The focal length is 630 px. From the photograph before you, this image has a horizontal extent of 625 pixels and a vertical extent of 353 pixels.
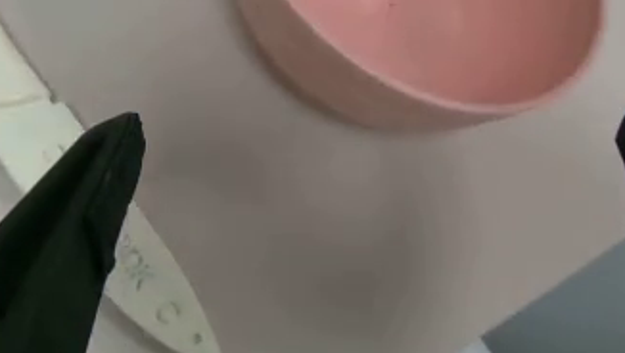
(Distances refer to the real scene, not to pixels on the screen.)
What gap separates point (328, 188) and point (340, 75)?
2.60 inches

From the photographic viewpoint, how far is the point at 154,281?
0.21m

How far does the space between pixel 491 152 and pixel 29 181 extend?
0.647 feet

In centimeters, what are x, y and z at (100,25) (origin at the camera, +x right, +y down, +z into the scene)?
(-8.2, -5.8, 24.6)

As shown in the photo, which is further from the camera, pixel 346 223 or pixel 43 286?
pixel 346 223

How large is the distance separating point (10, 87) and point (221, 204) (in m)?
0.08

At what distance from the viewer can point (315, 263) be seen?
0.24 meters

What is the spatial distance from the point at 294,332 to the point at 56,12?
0.15 m

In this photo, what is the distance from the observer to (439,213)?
27.2 cm

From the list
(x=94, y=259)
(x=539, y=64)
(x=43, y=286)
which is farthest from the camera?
(x=539, y=64)

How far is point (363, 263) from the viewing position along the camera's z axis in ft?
0.82

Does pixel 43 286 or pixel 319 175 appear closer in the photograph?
pixel 43 286

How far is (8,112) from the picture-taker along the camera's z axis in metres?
0.21

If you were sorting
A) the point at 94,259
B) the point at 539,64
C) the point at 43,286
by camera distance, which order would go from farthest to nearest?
the point at 539,64
the point at 94,259
the point at 43,286

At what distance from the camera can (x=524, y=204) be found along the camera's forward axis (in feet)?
0.96

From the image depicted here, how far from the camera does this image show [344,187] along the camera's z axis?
260 mm

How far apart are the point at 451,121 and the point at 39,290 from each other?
157 millimetres

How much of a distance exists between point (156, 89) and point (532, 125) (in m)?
0.18

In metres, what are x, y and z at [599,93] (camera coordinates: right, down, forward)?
(0.157, -0.046, 0.339)

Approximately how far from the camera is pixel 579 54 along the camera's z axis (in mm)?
226

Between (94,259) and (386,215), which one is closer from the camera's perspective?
(94,259)

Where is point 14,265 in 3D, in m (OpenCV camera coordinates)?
(-0.042, 0.013, 0.091)

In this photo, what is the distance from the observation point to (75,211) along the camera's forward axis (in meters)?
0.10
